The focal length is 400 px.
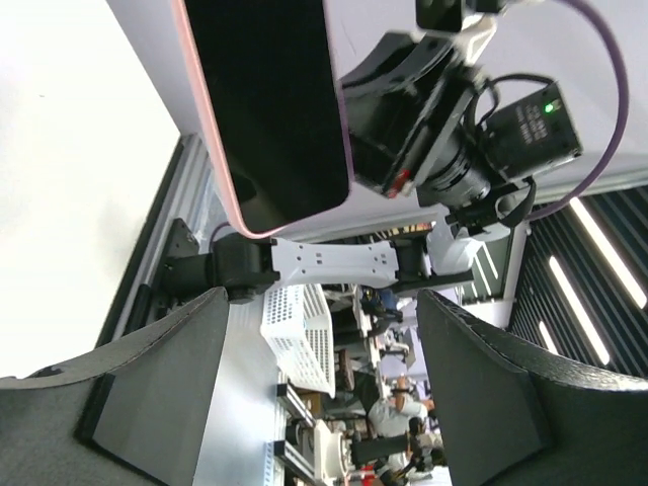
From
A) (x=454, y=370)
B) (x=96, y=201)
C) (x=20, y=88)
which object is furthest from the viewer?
(x=96, y=201)

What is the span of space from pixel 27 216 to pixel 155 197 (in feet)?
0.729

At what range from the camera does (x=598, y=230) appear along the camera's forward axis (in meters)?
3.467

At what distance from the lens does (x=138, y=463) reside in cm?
7.9

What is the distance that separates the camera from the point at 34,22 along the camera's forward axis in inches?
15.34

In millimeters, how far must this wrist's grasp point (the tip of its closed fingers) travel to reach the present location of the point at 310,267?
383

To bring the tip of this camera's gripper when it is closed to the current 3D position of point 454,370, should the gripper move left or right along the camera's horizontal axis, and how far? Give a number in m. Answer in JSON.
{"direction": "right", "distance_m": 0.036}

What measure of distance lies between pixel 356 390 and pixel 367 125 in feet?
14.044

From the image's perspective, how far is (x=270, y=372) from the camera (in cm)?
89.3

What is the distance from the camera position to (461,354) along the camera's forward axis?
0.101 meters

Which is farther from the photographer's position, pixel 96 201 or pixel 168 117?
pixel 168 117

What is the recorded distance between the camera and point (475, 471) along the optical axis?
9.2 centimetres

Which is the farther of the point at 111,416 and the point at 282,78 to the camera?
the point at 282,78

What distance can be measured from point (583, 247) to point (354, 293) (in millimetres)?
2313

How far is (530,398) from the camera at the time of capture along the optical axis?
0.067m

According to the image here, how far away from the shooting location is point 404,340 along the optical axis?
4.330m

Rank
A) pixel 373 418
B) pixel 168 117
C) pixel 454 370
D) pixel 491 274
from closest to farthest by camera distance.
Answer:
pixel 454 370
pixel 168 117
pixel 373 418
pixel 491 274

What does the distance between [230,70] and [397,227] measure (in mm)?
694

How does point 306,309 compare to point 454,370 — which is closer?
point 454,370

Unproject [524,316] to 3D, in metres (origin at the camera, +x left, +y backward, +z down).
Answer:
(-2.552, -5.077, 0.860)

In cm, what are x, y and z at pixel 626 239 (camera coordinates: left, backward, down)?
(-240.2, -314.8, -8.0)

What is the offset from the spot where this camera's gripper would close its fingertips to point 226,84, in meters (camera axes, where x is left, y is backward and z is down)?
(0.044, -0.029, -0.092)

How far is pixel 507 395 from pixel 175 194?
60.7 cm

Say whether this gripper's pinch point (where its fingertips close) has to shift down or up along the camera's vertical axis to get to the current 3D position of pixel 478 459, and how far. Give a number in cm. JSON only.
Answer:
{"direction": "down", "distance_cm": 3.1}

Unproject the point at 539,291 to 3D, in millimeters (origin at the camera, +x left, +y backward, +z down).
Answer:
(-2519, -4675, 493)

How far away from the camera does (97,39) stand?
48.4cm

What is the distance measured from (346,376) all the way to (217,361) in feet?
11.588
